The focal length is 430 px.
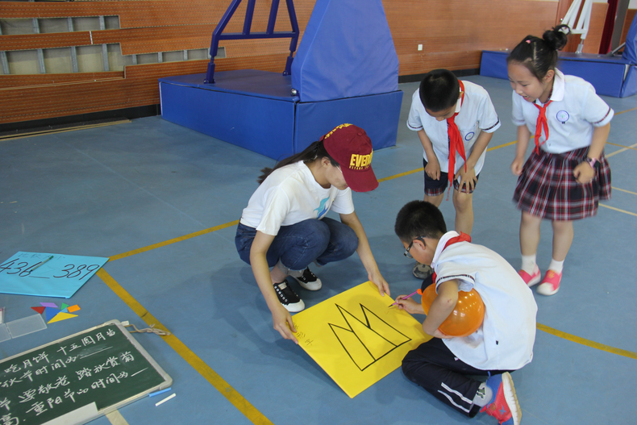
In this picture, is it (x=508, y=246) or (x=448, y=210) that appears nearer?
(x=508, y=246)

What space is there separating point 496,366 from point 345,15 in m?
2.72

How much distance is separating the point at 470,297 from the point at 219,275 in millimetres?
1128

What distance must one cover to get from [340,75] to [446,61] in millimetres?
5448

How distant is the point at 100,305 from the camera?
1.69m

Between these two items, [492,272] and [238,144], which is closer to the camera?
[492,272]

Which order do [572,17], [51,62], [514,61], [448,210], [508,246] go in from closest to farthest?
[514,61] < [508,246] < [448,210] < [51,62] < [572,17]

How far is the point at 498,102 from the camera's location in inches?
231

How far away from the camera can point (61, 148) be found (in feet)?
11.9

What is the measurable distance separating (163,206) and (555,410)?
2212mm

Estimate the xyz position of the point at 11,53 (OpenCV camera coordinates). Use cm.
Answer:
(-281, -146, 390)

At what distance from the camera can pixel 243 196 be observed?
2775 millimetres

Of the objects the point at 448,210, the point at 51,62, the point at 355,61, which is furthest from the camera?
the point at 51,62

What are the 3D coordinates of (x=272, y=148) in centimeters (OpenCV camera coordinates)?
(-38, -52, 347)

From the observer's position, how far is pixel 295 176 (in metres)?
1.48

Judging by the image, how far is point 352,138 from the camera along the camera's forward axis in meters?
1.33

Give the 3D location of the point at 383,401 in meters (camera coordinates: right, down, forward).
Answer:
(0.20, 0.58, 1.30)

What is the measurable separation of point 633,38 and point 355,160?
695 centimetres

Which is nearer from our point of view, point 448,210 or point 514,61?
point 514,61

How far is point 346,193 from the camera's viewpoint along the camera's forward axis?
65.8 inches

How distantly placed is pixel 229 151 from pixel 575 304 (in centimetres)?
284

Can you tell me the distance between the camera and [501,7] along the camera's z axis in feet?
27.7

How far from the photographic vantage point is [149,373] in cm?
135
